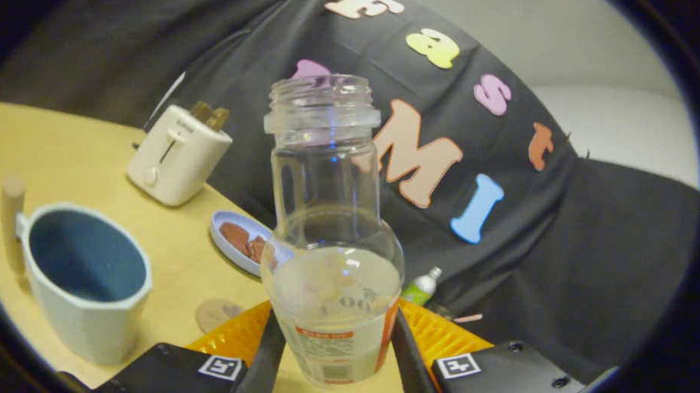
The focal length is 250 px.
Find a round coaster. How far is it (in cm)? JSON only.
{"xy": [217, 311], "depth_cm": 20.6}
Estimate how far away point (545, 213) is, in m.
0.90
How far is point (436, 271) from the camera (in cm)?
49.7
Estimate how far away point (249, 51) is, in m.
0.76
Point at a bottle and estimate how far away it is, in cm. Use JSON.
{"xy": [332, 269], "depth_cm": 8.6}
